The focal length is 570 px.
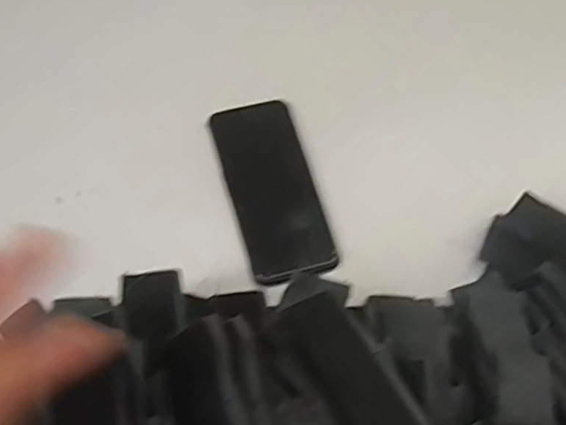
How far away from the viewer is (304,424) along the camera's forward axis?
0.320m

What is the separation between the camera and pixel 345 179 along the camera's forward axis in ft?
1.803

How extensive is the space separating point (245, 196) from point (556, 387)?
276 mm

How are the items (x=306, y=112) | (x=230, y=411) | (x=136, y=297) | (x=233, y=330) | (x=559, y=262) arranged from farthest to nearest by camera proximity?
(x=306, y=112) > (x=559, y=262) > (x=136, y=297) > (x=233, y=330) > (x=230, y=411)

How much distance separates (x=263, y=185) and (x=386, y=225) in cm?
11.9

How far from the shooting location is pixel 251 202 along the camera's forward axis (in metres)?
0.513

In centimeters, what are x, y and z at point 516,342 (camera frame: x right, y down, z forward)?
(16.4, 9.4, 43.6)

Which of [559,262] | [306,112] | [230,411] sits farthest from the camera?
[306,112]

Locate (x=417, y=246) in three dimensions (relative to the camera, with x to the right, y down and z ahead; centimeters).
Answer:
(11.6, 3.1, 53.1)

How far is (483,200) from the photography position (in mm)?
530

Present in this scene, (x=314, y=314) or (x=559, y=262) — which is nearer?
(x=314, y=314)

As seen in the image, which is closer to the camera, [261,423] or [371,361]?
[261,423]

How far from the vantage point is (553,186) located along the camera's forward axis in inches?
21.02

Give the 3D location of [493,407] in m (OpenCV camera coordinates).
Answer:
(0.138, 0.132, 0.403)

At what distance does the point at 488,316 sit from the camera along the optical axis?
0.447 m

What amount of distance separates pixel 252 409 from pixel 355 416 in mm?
75

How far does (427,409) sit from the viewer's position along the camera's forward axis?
36.7 cm

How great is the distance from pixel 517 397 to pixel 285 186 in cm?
23.8

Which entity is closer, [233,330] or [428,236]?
[233,330]

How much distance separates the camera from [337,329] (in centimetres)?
37.9

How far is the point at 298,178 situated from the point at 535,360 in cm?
22.7

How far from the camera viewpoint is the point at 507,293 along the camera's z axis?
47.0cm

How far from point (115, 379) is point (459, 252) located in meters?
0.336
